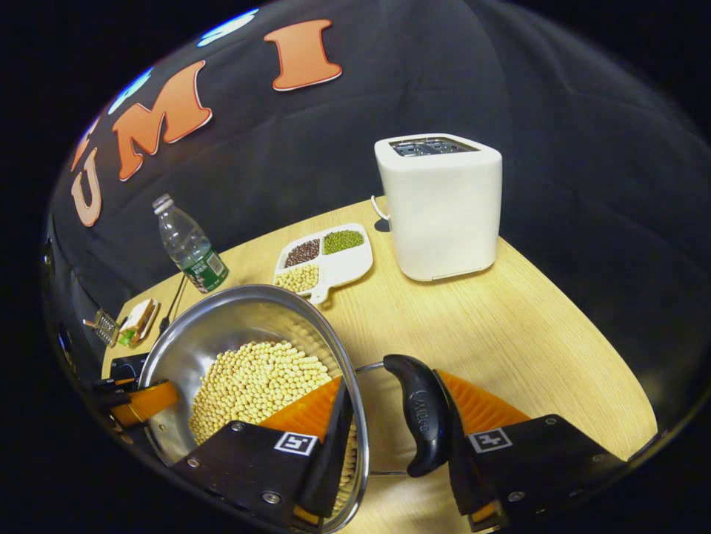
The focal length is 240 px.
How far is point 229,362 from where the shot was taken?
0.212 m

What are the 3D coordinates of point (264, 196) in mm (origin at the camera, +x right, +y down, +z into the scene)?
(-238, -200, 553)

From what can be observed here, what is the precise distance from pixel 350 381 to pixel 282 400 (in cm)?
10.5

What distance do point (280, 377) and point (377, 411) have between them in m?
0.091

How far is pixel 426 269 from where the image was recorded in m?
0.246

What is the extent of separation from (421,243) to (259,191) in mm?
483

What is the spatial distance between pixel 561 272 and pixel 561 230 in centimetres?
14.8

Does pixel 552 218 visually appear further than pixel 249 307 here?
Yes

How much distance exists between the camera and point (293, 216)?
0.601 meters

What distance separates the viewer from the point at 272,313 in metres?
0.194

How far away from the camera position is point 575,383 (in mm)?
108

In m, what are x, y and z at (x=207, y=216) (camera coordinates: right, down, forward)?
(-0.406, -0.154, 0.538)

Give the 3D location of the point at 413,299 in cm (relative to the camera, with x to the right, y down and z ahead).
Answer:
(6.4, 4.1, 25.7)

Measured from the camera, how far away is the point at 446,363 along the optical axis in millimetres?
181

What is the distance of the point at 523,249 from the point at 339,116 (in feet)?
2.263

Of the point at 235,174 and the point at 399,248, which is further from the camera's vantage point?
the point at 235,174

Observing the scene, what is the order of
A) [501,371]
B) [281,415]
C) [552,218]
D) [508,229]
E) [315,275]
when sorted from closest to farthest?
1. [281,415]
2. [501,371]
3. [315,275]
4. [552,218]
5. [508,229]

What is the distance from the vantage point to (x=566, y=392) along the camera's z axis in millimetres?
107

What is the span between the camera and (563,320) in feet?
0.529

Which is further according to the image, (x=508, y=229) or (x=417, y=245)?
(x=508, y=229)

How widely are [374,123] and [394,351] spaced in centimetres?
56.3

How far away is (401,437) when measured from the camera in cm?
13.7

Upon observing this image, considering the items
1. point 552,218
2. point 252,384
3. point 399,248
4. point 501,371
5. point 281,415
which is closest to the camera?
point 281,415
